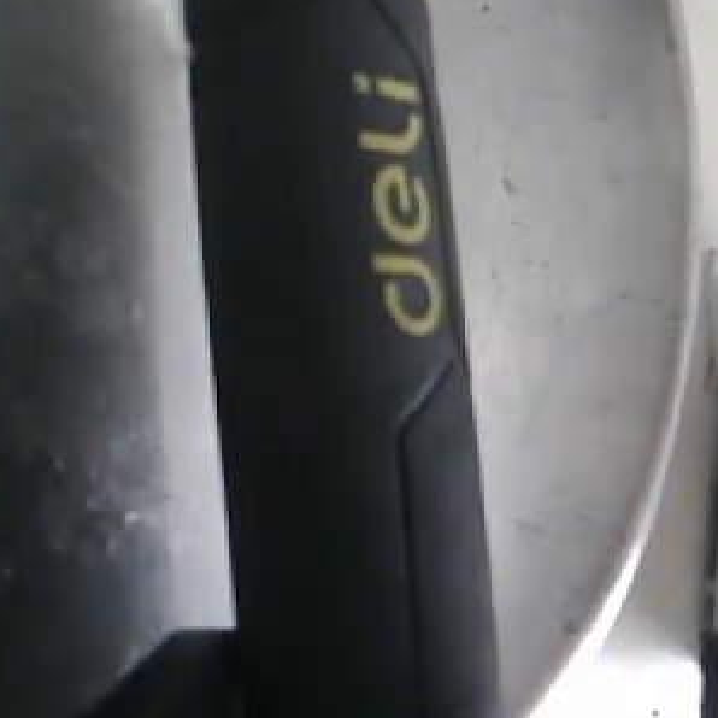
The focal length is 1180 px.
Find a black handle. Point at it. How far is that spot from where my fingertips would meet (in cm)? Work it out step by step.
Where the fingertips would meet: at (484, 714), depth ≈ 12.0 cm
Black handle: at (340, 355), depth ≈ 10.3 cm
Forward = object depth - fingertip depth = 10.3 - 12.0 = -1.7 cm
Right of the fingertips ≈ -1.3 cm
Down from the fingertips ≈ -3.6 cm
Total distance = √(forward² + right² + down²) = √((-1.7)² + (-1.3)² + (-3.6)²) = 4.2 cm
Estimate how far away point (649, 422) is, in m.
0.199
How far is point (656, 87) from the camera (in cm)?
20.9
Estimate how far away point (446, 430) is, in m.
0.107
